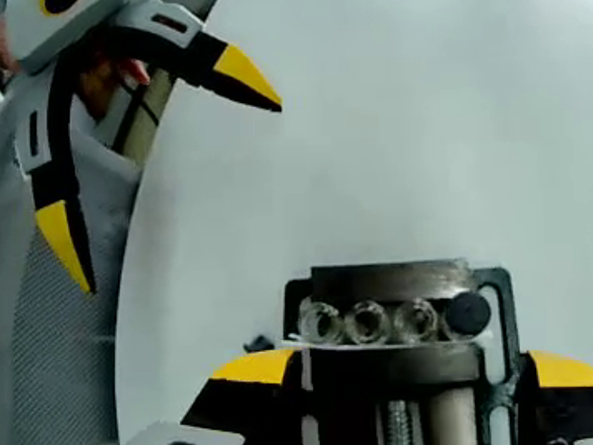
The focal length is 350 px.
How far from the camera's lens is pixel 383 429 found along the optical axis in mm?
153

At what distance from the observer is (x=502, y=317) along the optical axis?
0.573 ft

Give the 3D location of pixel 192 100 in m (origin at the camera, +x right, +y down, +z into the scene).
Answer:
(-0.113, -0.119, 0.340)

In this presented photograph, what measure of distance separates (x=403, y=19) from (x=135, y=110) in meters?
1.575

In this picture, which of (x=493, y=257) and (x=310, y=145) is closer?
(x=493, y=257)

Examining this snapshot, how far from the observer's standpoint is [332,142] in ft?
0.861

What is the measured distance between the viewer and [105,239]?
0.299 meters

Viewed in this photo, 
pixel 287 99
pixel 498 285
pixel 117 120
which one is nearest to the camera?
pixel 498 285

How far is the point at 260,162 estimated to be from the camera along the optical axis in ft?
0.912

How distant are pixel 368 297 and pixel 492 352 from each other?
8.2 centimetres

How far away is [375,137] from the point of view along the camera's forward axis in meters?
0.252

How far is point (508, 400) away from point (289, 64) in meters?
0.325

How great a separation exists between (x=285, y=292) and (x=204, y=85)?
13.7 centimetres

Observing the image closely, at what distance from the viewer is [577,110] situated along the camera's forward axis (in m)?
0.203

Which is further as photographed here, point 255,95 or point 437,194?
point 437,194

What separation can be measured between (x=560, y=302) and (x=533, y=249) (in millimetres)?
39

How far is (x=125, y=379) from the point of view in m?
0.248

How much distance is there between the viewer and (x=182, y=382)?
0.231 meters

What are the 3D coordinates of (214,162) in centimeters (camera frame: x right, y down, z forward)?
(-7.2, -4.8, 29.4)

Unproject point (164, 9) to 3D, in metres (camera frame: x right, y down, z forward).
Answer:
(-0.094, -0.126, 0.184)

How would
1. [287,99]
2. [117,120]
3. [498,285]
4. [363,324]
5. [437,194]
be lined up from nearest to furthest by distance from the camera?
[363,324] → [498,285] → [437,194] → [287,99] → [117,120]

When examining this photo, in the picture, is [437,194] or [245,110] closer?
[437,194]

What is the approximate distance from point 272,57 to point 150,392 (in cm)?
31.8
